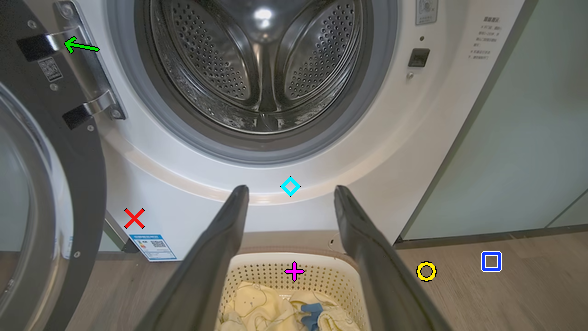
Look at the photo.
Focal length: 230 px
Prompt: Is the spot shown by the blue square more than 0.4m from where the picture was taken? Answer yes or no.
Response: Yes

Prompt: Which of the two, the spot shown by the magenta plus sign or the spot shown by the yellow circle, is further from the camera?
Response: The spot shown by the yellow circle, it's more distant.

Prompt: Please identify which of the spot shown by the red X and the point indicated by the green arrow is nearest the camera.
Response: The point indicated by the green arrow is in front.

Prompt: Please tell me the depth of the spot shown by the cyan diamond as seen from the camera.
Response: Somewhere near 0.409m.

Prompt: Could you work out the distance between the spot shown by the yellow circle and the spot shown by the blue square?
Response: 0.196m

